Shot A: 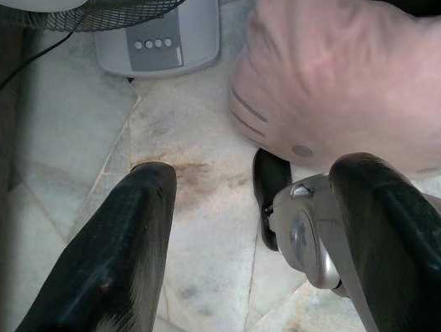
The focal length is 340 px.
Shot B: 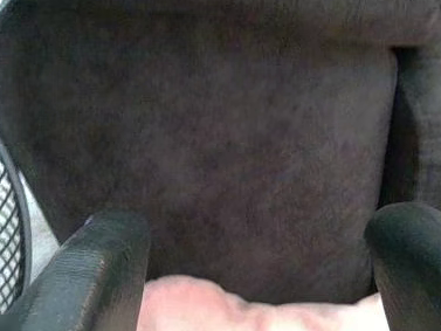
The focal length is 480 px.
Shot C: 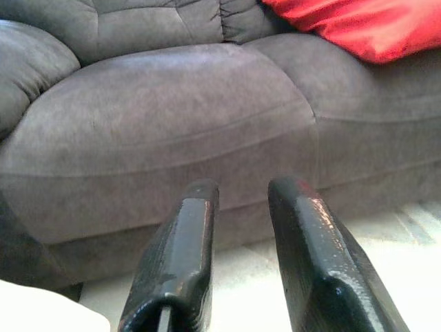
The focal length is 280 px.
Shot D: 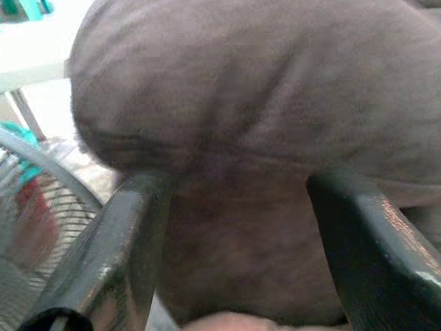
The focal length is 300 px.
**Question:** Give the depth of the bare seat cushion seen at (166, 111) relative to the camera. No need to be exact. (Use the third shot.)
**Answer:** 44 centimeters

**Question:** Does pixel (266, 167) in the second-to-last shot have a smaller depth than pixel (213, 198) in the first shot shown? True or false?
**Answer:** True

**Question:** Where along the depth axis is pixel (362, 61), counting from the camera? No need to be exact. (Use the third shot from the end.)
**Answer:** 26 centimeters

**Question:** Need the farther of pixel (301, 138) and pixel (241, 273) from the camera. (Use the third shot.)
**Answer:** Pixel (241, 273)

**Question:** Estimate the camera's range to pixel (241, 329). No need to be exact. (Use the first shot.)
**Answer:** 63 centimeters

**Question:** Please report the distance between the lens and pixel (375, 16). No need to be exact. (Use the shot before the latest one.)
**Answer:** 51 centimeters

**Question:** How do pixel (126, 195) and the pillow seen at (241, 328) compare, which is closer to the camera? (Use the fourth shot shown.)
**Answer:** Pixel (126, 195)

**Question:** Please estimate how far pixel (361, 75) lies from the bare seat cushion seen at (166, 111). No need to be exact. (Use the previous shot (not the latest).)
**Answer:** 36 centimeters

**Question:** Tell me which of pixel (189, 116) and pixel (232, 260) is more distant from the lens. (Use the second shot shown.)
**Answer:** Pixel (232, 260)

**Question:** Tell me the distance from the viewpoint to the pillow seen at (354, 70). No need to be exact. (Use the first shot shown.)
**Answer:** 33 centimeters

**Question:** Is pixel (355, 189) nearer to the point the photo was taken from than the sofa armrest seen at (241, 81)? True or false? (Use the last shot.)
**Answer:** True

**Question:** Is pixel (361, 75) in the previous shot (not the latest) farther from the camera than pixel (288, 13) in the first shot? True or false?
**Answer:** True

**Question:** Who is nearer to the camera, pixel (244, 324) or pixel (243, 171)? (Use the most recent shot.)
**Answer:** Pixel (243, 171)

